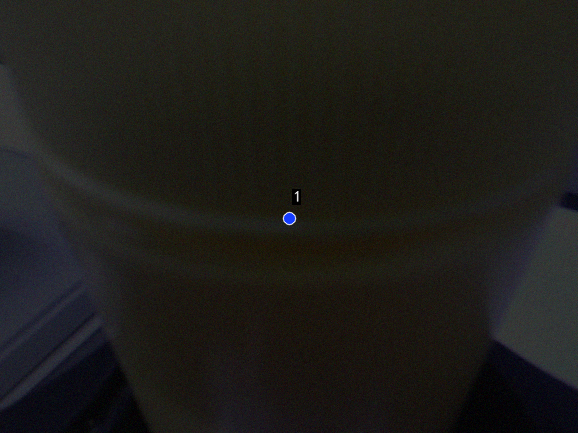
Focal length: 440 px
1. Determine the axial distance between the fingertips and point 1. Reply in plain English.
Counting only the direction the gripper points, point 1 is ahead of the jaw tips by 0.7 inches.
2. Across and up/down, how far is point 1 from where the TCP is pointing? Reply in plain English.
The alignment correction needed for point 1 in the gripper frame is 0.1 inches to the left and 1.0 inches up.
